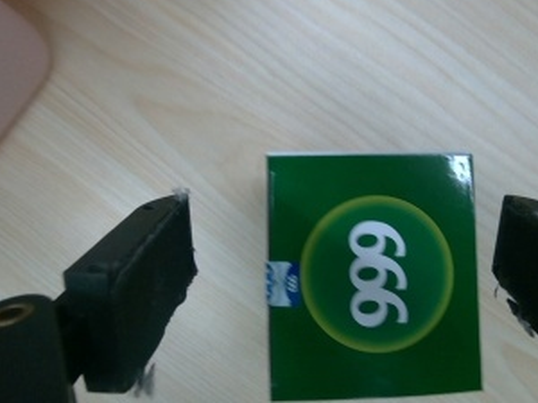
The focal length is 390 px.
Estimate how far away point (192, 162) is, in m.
0.209
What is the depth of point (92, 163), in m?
0.206
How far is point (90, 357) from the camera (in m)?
0.066
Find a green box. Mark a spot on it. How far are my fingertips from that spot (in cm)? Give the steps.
Where the fingertips would meet: at (338, 217), depth ≈ 11.2 cm
Green box: at (373, 269), depth ≈ 13.5 cm
Ahead = object depth − fingertip depth = 13.5 − 11.2 = 2.3 cm
Right of the fingertips ≈ 1.4 cm
Down from the fingertips ≈ 2.0 cm
Straight-line distance = √(ahead² + right² + down²) = √(2.3² + 1.4² + 2.0²) = 3.4 cm
